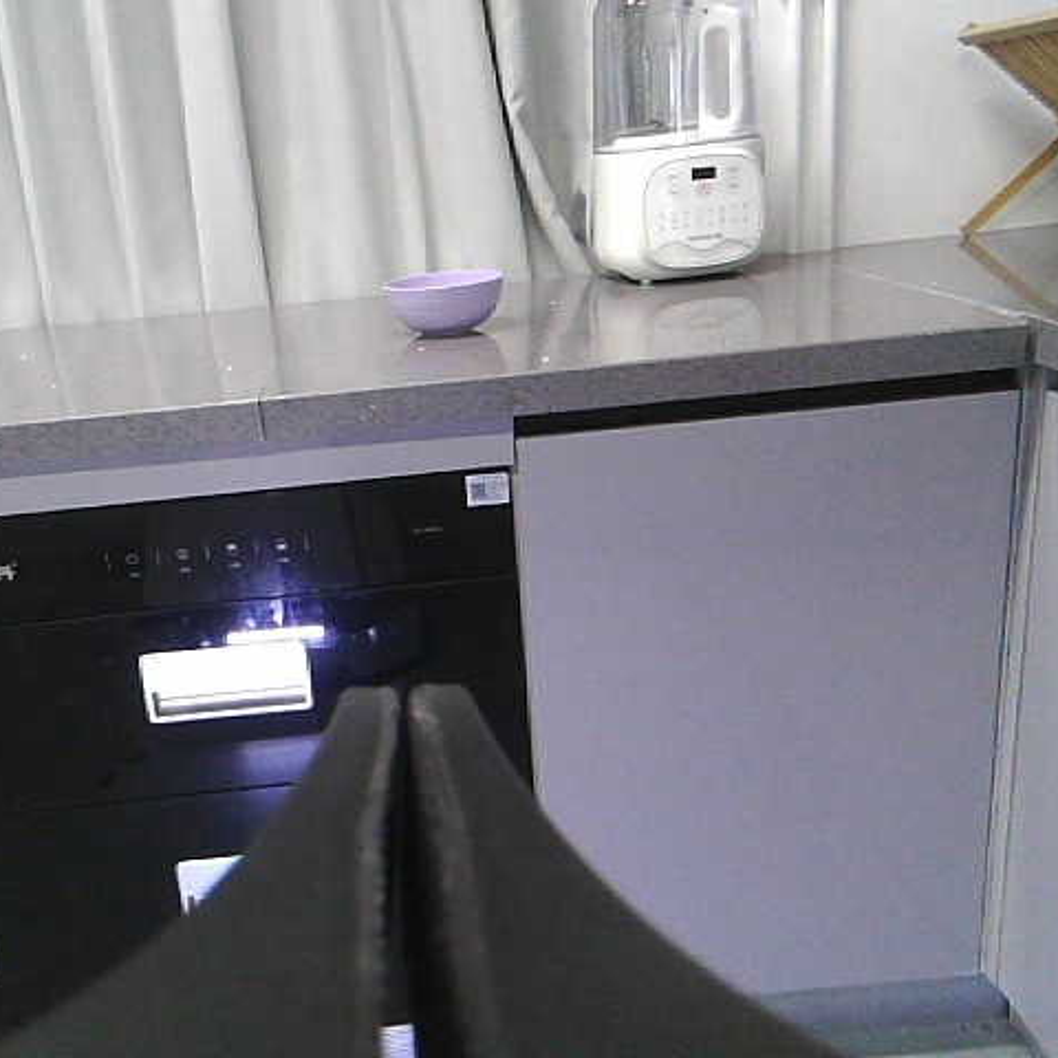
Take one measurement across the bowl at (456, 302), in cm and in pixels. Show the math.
True size ≈ 11.7 cm
Edge pixels: (390, 308), (498, 299)
Apparent size = sqrt((498 - 390)^2 + (308 - 299)^2) = 108 px
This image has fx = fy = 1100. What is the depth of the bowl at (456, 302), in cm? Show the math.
Distance from the camera = focal length * true size / apparent size = 1100 * 11.7 / 108 = 119.2 cm
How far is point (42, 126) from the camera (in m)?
1.532
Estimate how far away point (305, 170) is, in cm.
158.1
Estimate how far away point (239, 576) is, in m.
1.063
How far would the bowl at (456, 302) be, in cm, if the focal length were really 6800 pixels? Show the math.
Distance from the camera = focal length * true size / apparent size = 6800 * 11.7 / 108 = 736.7 cm
